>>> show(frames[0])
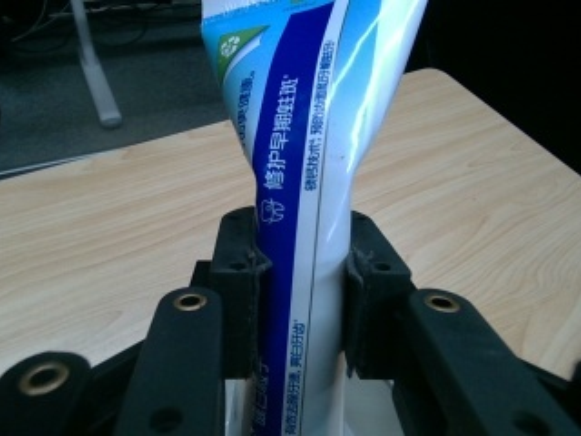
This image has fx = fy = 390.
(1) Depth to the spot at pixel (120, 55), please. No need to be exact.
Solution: 149 cm
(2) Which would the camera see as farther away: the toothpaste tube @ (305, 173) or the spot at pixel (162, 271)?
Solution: The spot at pixel (162, 271)
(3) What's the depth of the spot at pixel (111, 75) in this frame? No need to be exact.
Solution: 141 cm
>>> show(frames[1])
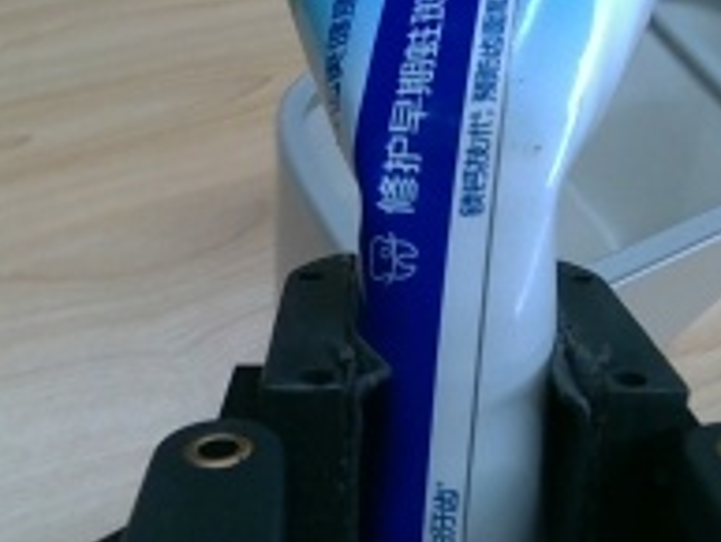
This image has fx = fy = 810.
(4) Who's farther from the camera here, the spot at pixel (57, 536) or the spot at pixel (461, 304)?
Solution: The spot at pixel (57, 536)
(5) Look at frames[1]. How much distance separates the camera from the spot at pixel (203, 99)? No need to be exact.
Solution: 32 cm
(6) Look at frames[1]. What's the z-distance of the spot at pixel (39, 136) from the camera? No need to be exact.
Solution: 30 cm
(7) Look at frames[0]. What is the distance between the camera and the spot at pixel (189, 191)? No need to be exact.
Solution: 37 cm
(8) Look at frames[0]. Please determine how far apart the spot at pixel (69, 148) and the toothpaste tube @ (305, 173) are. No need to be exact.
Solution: 131 cm
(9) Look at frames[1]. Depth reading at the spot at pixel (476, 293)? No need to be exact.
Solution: 8 cm
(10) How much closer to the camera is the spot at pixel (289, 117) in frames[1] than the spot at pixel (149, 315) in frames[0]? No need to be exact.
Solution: 12 cm
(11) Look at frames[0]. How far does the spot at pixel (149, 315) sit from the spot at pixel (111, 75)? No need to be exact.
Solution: 139 cm
